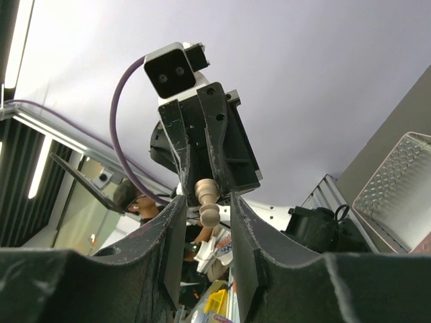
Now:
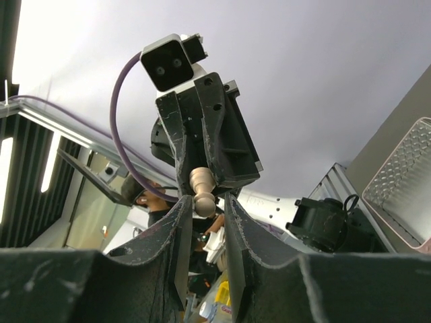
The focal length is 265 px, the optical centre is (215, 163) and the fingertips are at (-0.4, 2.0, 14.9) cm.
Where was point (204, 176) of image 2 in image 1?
[209, 188]
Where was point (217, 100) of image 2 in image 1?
[220, 110]
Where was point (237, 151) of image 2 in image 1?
[239, 161]
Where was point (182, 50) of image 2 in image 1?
[185, 59]
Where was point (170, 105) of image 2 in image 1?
[172, 114]
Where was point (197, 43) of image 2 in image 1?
[200, 52]
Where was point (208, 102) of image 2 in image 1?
[211, 112]
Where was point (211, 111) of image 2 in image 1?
[213, 121]
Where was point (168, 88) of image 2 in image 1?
[170, 95]
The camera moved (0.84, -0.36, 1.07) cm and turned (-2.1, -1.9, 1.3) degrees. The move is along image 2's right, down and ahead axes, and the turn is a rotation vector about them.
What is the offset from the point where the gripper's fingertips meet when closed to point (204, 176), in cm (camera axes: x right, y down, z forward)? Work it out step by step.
Same point in image 1: (209, 188)
Lens distortion: small
With the camera's turn undone = (209, 188) rotated by (2.1, 1.9, -1.3) degrees = (218, 178)
Parallax in x = 218 - 204 = 14 px
Pixels from centre = 218 - 215 = 3 px
Depth = (focal length * move right - pixels from centre * move ahead) / parallax = (265 * 0.84 - 3 * 1.07) / 14 = (222.6 - 3.21) / 14 = 219.39 / 14 = 15.7 cm
Right of the camera = (x - centre x) * depth / focal length = (204 - 215) * 15.7 / 265 = -0.7 cm
Down from the camera = (y - centre y) * depth / focal length = (176 - 163) * 15.7 / 265 = 0.8 cm
Offset = (right, down, depth) - fingertips = (-0.7, 0.8, 15.7) - (-0.4, 2.0, 14.9) = (-0.3, -1.2, 0.8) cm
Is that point where the fingertips would close? maybe
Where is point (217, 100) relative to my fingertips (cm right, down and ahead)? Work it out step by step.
Same point in image 1: (220, 110)
Lens distortion: small, but there's too little parallax to triangulate reliably
Estimated depth ≈ 21.3 cm
Right of the camera = (x - centre x) * depth / focal length = (217 - 215) * 21.3 / 265 = 0.2 cm
Down from the camera = (y - centre y) * depth / focal length = (100 - 163) * 21.3 / 265 = -5.1 cm
Offset = (right, down, depth) - fingertips = (0.2, -5.1, 21.3) - (-0.4, 2.0, 14.9) = (0.6, -7.1, 6.4) cm
Is that point where the fingertips would close? no
